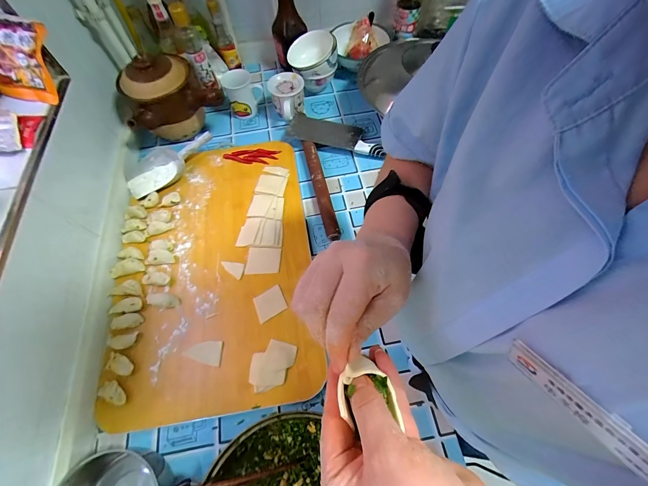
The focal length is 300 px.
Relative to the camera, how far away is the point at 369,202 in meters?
0.317

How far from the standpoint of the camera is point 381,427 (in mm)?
156

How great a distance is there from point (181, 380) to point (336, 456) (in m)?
0.434

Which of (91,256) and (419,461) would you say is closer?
(419,461)

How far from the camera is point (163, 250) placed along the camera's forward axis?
59.6 cm

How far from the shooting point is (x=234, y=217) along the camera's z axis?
651mm

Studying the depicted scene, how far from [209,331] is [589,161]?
556 mm

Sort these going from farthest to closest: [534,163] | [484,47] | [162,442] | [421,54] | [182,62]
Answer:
[421,54]
[182,62]
[162,442]
[484,47]
[534,163]

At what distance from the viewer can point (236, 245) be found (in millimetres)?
617

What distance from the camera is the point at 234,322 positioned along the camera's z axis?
54.4cm

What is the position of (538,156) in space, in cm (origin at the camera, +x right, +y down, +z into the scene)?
(12.4, -5.0, 17.1)

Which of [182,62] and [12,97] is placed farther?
[182,62]

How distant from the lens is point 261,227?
621mm

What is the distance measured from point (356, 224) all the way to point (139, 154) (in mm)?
553

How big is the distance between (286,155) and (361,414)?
65.4 centimetres

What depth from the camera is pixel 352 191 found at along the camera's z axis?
2.248 feet

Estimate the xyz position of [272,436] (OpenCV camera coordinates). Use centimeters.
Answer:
(-8.0, 30.0, 45.7)

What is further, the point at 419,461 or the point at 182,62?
the point at 182,62

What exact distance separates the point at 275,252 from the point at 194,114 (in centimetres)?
39.8

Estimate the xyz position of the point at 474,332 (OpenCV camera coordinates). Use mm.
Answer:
(102, 61, 199)

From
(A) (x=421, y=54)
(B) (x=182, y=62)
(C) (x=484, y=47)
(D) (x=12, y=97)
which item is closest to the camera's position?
(C) (x=484, y=47)

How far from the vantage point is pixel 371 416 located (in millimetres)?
163

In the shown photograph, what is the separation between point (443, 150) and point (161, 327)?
0.547 metres
